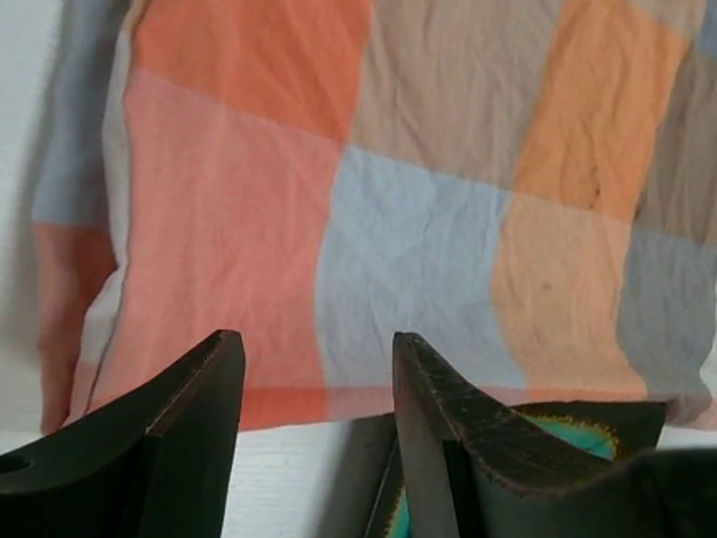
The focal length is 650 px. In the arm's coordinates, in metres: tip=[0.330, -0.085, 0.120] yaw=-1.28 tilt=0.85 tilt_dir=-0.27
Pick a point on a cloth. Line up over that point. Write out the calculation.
Cloth: at (497, 113)
Spot straight below the gripper: (182, 273)
Offset right in the image ≈ 0.152 m
Offset up in the image ≈ 0.057 m
Image right, in the arm's axes = (cos(yaw), sin(yaw)) = (cos(-1.28), sin(-1.28)) = (0.287, -0.958)
Image up, in the arm's axes = (-sin(yaw), cos(yaw)) = (0.958, 0.287)
Move = offset right * image right + offset up * image up = 0.152 * (0.287, -0.958) + 0.057 * (0.958, 0.287) = (0.098, -0.129) m
Goal = tip + move = (0.330, -0.085) + (0.098, -0.129) = (0.428, -0.214) m
Distance to move = sqrt(0.098^2 + (-0.129)^2) = 0.162 m
Lined up before moving (within 0.02 m)? 0.162 >= 0.02, so no
